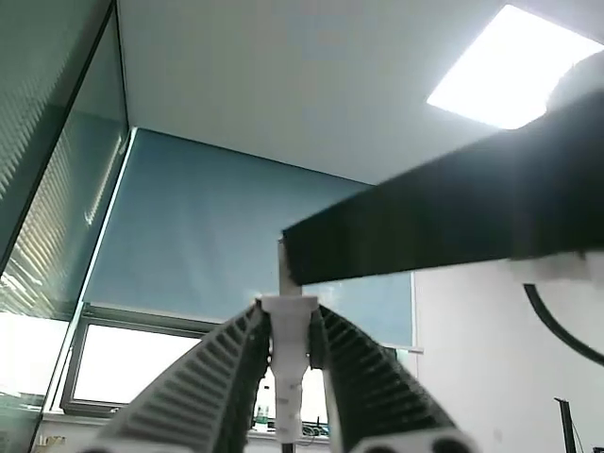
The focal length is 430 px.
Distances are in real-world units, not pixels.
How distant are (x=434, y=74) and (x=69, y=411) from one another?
219.3cm

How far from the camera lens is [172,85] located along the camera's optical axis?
186.5 centimetres

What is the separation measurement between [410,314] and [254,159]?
1.302 meters

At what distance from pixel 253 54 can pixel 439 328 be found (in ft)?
6.330

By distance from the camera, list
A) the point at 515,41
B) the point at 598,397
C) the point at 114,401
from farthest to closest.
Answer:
the point at 598,397 → the point at 114,401 → the point at 515,41

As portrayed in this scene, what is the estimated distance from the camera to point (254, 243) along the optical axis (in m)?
2.275

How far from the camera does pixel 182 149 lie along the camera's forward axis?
2287 mm

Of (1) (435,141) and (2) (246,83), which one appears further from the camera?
(1) (435,141)

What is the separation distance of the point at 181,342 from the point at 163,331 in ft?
0.443

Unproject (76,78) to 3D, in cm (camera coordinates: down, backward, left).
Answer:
(-48.9, -140.7, 74.1)

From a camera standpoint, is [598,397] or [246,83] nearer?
[246,83]

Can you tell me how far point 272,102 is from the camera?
1934 mm

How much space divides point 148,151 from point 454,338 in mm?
2100

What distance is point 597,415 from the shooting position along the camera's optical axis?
2510 mm

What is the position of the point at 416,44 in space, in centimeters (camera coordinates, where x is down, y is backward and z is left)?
(-69.3, -162.3, -43.4)

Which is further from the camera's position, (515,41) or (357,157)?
(357,157)

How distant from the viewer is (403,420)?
0.084 m

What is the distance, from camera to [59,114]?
134.9 cm

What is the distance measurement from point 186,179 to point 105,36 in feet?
2.736

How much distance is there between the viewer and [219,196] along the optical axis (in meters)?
2.274

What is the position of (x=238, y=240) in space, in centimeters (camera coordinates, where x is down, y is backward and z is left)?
(6.7, -225.0, 33.8)

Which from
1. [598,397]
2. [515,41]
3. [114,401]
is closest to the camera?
[515,41]

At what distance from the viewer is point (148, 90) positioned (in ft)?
6.212
